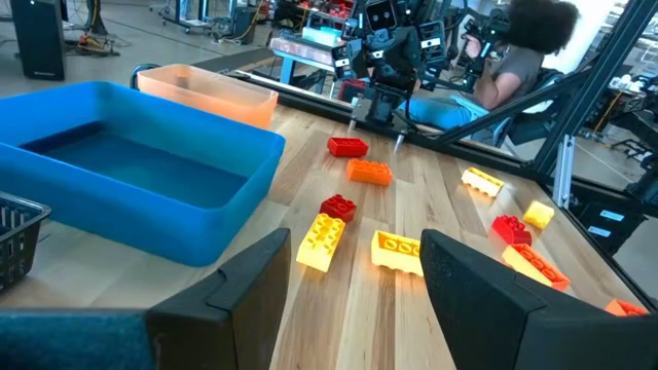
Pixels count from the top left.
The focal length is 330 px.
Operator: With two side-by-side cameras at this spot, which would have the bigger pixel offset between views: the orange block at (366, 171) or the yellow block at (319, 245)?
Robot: the yellow block
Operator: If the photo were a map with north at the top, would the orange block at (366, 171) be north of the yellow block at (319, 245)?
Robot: yes
